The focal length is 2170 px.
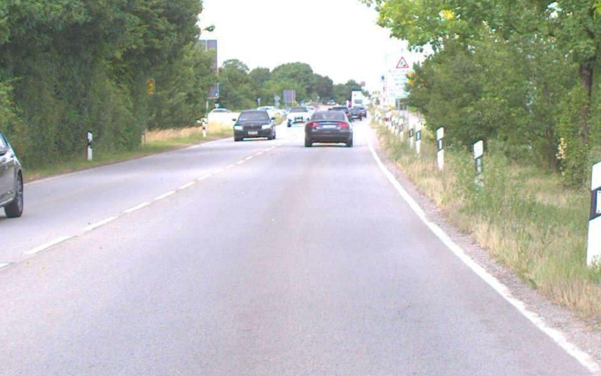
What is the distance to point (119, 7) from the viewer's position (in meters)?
60.7

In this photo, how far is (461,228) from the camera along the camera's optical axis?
25.8m

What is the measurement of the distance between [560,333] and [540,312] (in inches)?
58.9

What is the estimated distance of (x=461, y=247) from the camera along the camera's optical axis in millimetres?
22330

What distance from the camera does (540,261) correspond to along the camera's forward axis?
60.8 feet

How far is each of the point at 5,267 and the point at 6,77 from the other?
30397 mm

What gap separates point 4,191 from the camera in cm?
2892

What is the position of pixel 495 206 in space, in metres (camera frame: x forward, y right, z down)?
(26.96, 2.42, 0.23)

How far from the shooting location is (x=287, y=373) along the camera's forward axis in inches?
467

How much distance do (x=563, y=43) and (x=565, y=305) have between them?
25233 mm

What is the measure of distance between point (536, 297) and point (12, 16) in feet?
104

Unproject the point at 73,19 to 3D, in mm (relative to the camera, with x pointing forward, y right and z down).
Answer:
(55670, -5842, -4319)

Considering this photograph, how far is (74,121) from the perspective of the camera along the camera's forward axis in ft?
205

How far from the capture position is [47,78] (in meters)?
57.4

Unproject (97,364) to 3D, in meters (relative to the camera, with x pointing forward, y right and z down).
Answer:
(12.46, -1.17, 1.00)

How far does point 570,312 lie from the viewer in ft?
50.3

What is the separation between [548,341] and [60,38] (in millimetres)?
42887
